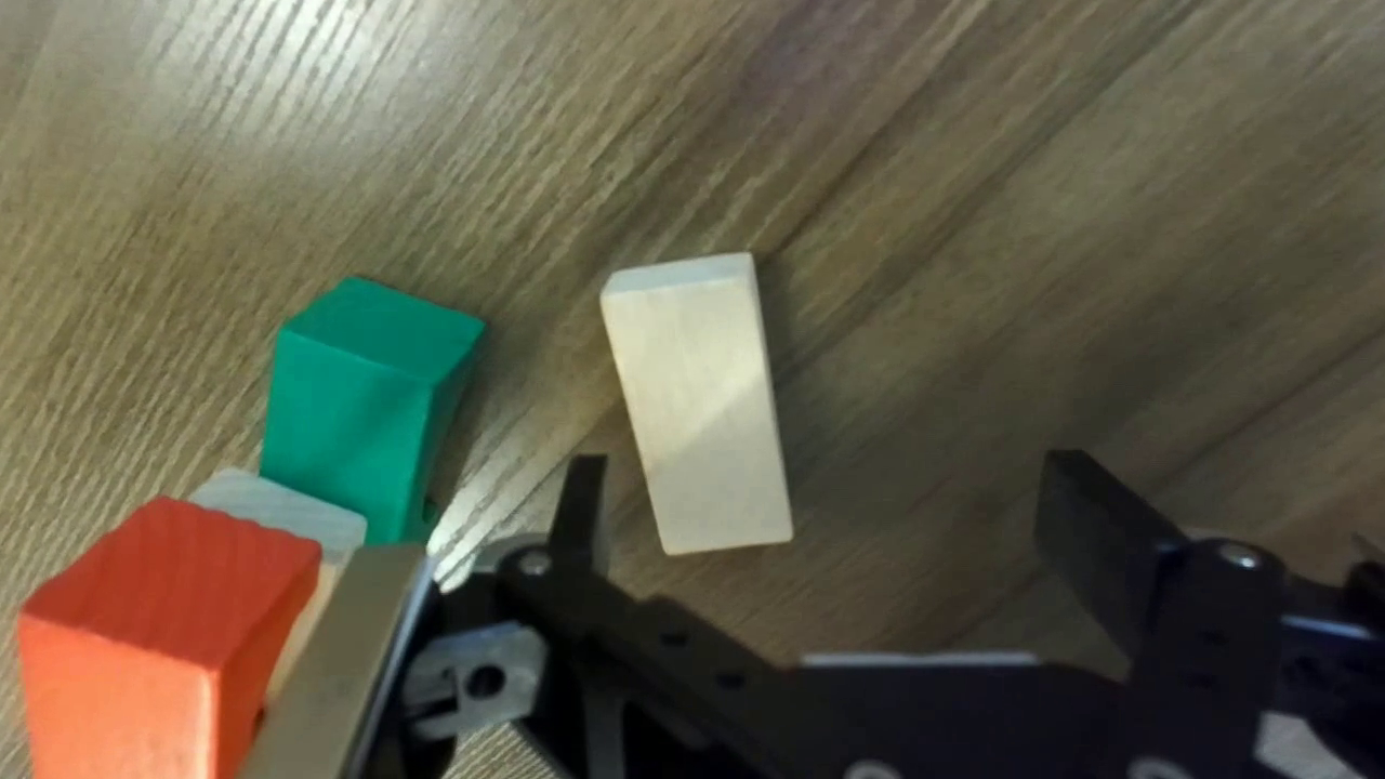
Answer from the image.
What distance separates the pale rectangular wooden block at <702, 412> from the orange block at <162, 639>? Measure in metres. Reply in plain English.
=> The 3D distance between the pale rectangular wooden block at <702, 412> and the orange block at <162, 639> comes to 0.093 m.
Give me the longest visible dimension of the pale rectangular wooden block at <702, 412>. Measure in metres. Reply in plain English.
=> The maximum extent of the pale rectangular wooden block at <702, 412> is roughly 0.061 m.
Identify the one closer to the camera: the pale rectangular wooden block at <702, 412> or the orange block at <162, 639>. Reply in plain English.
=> Between the pale rectangular wooden block at <702, 412> and the orange block at <162, 639>, the lens is nearest to the orange block.
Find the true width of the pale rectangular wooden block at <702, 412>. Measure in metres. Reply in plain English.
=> The pale rectangular wooden block at <702, 412> measures 0.028 m across.
